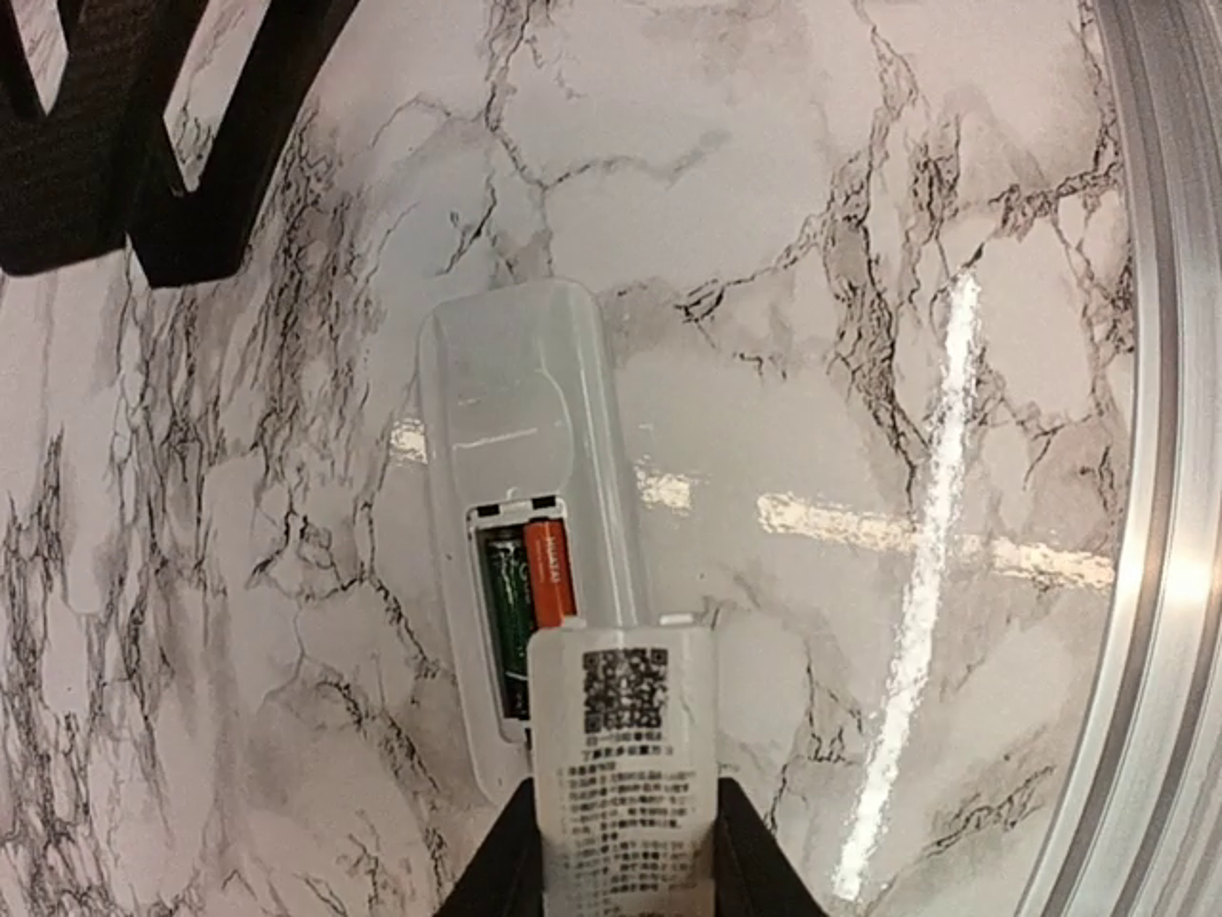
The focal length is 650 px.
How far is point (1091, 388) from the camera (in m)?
0.146
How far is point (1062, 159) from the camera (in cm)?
15.0
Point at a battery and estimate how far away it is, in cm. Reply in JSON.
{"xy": [506, 564], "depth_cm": 14.6}
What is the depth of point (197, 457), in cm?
18.7
